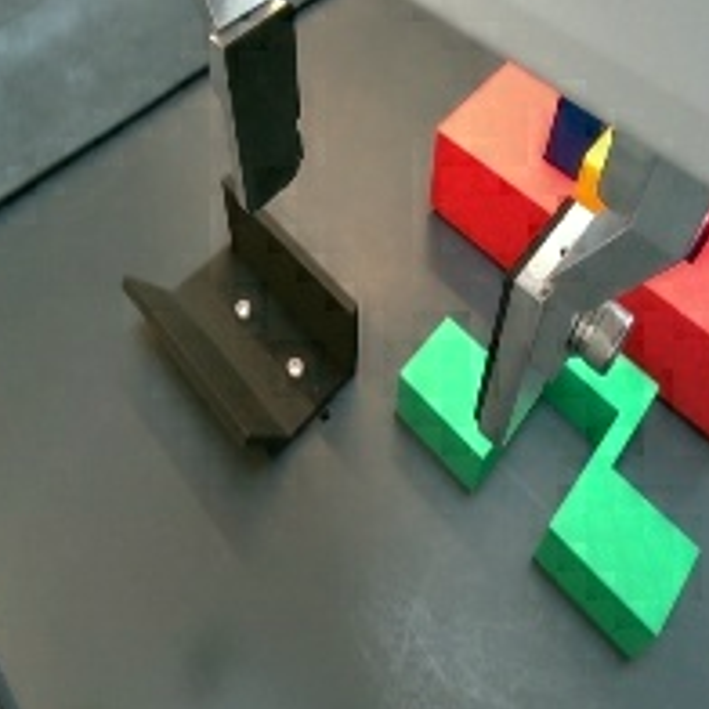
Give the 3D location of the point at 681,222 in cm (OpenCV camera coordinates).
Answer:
(5.3, -1.6, 9.2)

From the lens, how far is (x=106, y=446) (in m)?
0.334

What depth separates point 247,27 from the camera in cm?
14.9

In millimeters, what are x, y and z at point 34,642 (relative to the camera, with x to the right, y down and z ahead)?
(-165, 111, 280)

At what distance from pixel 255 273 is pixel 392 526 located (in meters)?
0.163

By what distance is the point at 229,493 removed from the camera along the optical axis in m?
0.321

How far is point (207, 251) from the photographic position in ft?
1.340

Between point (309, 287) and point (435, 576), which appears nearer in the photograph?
point (435, 576)

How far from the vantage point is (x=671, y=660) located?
281 mm

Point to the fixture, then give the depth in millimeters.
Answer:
[258,345], 361 millimeters

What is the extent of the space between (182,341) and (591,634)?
0.832ft

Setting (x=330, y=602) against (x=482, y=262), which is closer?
(x=330, y=602)

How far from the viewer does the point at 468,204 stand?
0.398 meters

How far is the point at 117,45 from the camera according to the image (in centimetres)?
46.2

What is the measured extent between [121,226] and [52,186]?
0.070 meters

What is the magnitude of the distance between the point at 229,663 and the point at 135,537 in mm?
78

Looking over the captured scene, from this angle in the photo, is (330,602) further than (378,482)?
No

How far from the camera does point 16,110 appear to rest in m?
0.426
